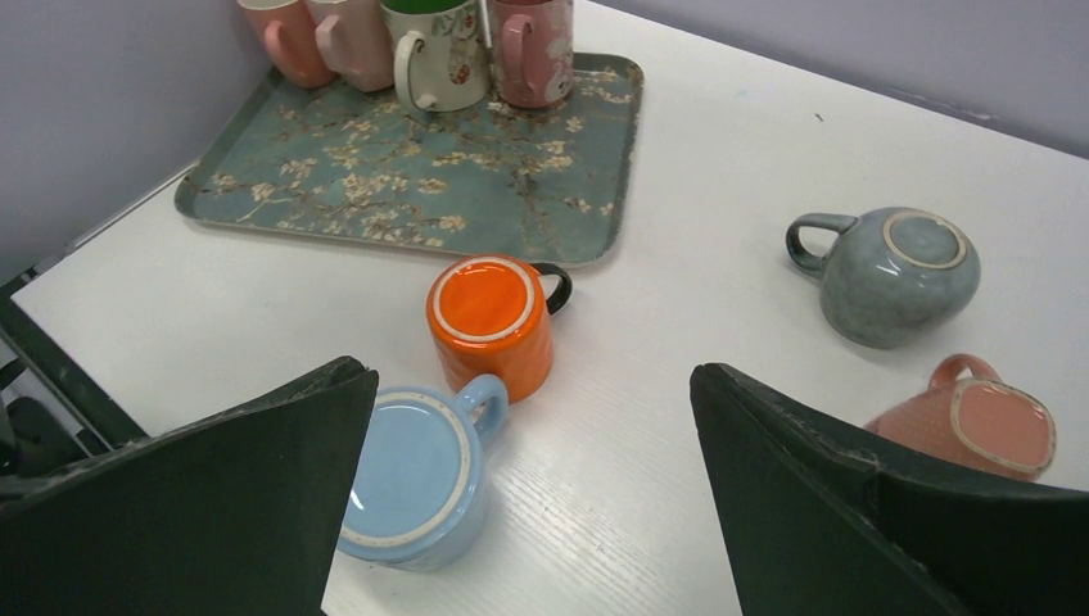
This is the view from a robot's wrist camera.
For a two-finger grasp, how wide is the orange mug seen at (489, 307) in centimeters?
around 9.0 cm
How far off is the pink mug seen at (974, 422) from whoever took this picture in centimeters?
around 29.2 cm
